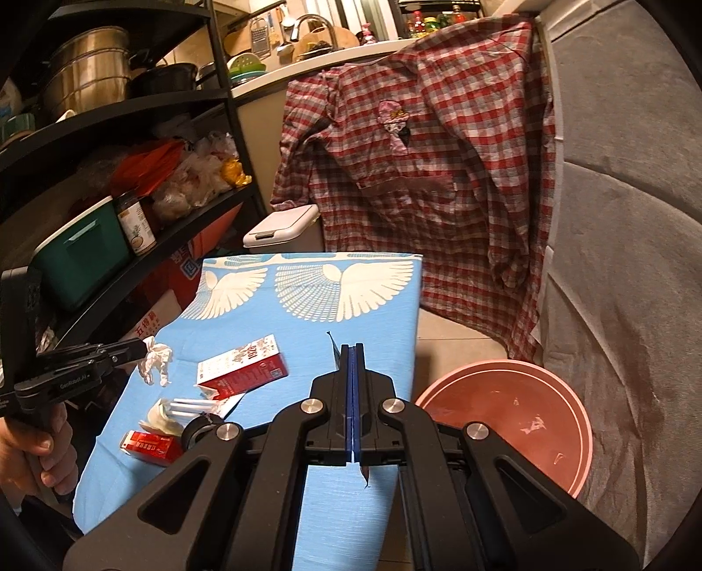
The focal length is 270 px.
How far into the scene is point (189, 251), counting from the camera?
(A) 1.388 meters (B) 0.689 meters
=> (B)
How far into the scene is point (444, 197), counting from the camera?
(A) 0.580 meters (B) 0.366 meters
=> (A)
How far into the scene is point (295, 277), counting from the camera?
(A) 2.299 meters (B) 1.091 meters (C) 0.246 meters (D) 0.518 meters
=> (D)
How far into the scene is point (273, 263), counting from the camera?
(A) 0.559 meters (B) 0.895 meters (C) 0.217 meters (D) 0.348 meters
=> (A)
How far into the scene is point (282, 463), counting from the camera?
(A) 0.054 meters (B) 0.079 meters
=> (A)
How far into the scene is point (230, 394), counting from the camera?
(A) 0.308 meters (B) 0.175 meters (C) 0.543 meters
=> (A)
